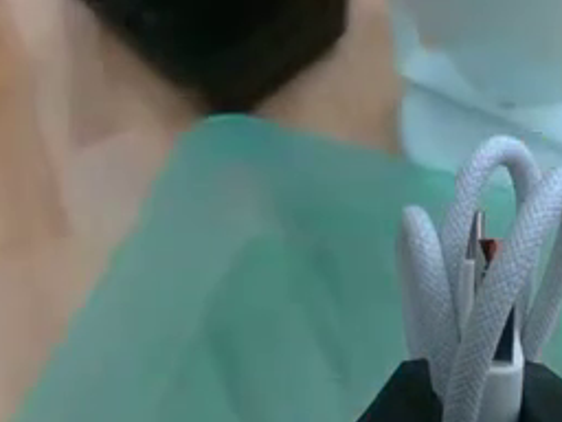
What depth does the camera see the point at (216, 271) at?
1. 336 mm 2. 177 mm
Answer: 1
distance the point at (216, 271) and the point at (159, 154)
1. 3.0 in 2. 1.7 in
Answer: 1
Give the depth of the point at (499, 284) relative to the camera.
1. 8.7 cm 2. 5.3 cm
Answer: 1
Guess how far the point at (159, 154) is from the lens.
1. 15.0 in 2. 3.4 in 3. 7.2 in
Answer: 1
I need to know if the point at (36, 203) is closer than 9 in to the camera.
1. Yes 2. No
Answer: 2
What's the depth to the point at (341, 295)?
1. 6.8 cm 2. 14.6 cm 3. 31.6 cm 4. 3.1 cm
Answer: 3
